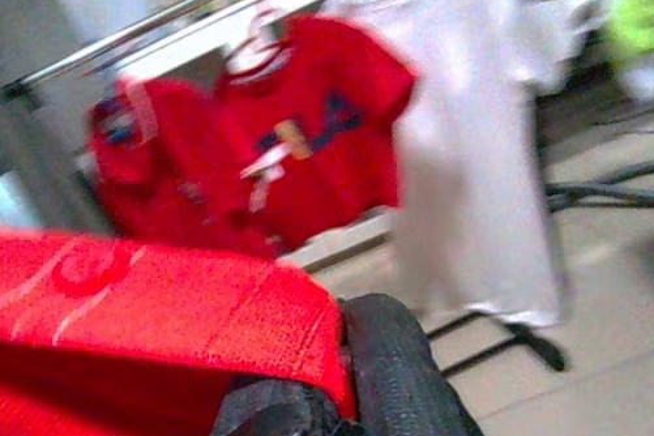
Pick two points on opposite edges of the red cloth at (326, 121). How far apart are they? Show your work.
Real size ≈ 32.5 cm
Opposite edges: (288, 33), (365, 209)
Size in pixels = √((365 - 288)² + (209 - 33)²) = 192 px
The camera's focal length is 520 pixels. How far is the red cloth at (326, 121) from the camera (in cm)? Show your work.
Depth = focal length · real size / size in pixels = 520 · 32.5 / 192 = 88.0 cm
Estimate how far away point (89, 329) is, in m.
0.08
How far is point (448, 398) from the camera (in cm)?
6.7
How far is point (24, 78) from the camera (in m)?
0.86
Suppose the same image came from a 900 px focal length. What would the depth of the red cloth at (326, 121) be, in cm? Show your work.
Depth = focal length · real size / size in pixels = 900 · 32.5 / 192 = 152.3 cm
